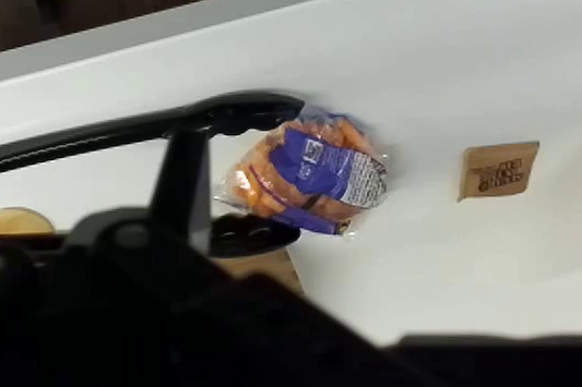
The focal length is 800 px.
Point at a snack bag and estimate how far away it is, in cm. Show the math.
Pixel: (306, 179)
Edge pixels: (292, 224), (326, 113)
Size in pixels = √((326 − 292)² + (224 − 113)²) = 116 px
Actual size ≈ 8.0 cm
Depth = focal length × actual size ÷ size in pixels = 800 × 8.0 ÷ 116 = 55.2 cm
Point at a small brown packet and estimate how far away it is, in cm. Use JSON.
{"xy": [496, 177], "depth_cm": 59.9}
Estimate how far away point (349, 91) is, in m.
0.516
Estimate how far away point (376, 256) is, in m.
0.608
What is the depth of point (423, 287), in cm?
64.3
